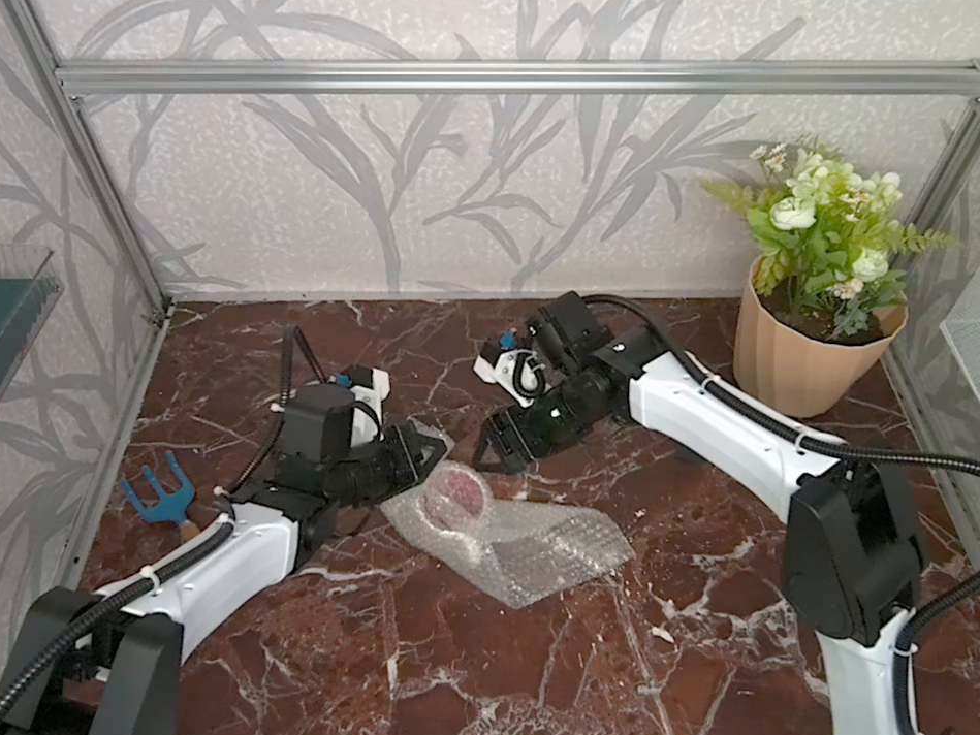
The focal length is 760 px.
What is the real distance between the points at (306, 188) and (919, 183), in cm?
89.7
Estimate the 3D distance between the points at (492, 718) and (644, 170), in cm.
75.1
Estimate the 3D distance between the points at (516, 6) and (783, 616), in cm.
79.6
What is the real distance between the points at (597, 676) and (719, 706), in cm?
13.5
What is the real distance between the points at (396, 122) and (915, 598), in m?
0.818
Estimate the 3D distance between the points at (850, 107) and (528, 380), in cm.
60.5
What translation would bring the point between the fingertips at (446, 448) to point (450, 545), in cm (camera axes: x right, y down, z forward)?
0.5, 11.4, 0.5
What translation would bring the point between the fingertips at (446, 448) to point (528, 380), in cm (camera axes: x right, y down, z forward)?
9.2, -8.0, -4.9
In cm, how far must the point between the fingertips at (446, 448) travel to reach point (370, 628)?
23.0
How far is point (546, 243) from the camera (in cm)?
119.3
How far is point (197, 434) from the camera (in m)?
1.073
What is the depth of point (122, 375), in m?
1.182
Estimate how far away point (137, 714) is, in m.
0.435
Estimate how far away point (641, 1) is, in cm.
91.5
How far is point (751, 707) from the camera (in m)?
0.839
